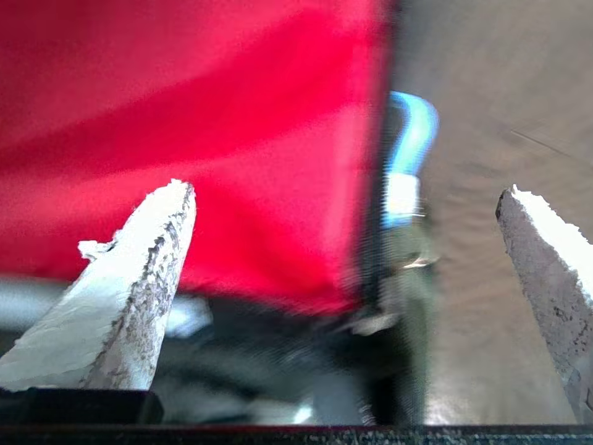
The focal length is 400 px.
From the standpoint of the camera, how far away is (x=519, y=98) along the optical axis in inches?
8.77

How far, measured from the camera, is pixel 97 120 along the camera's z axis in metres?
0.27

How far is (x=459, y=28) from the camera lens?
0.686 feet

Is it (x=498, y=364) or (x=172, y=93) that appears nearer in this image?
(x=172, y=93)

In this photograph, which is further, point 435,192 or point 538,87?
point 435,192

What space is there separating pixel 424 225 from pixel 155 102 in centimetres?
20.6

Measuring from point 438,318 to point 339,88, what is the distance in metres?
0.23

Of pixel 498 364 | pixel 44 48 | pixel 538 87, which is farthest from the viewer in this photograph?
pixel 498 364

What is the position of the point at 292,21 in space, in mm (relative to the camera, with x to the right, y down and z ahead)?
(-2, -113, 225)

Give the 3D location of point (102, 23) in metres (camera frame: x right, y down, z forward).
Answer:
(-0.119, -0.123, 0.252)

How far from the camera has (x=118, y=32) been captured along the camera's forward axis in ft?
0.83

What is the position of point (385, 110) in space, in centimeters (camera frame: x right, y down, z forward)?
(5.6, -7.0, 24.6)

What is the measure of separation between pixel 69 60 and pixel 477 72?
0.830ft

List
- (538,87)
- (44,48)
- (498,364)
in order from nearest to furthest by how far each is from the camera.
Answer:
1. (538,87)
2. (44,48)
3. (498,364)

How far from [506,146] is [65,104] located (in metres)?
0.29

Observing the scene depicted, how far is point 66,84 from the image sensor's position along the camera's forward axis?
26.8 centimetres

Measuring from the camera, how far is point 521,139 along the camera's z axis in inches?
9.35

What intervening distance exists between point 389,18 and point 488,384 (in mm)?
368

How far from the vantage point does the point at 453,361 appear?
0.39 m

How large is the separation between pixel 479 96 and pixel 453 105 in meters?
0.01

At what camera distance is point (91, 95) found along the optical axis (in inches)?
10.57

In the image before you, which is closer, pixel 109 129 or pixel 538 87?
pixel 538 87

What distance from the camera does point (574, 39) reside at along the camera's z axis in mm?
198
